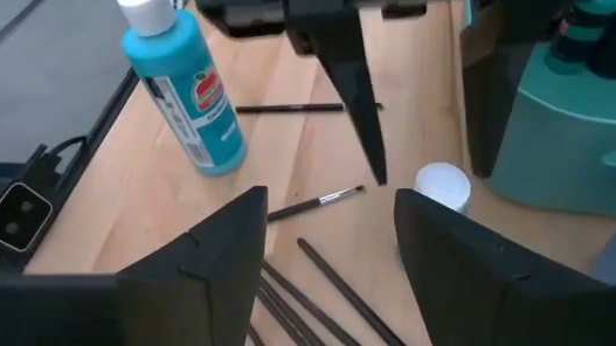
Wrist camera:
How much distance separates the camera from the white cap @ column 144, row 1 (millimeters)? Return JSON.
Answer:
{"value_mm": 212}
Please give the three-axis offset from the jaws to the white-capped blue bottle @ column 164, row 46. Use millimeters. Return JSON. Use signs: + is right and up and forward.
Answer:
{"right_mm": -94, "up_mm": 28, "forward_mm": 135}
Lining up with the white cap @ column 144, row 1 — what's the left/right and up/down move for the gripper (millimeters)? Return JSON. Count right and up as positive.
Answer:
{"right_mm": -100, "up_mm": 53}
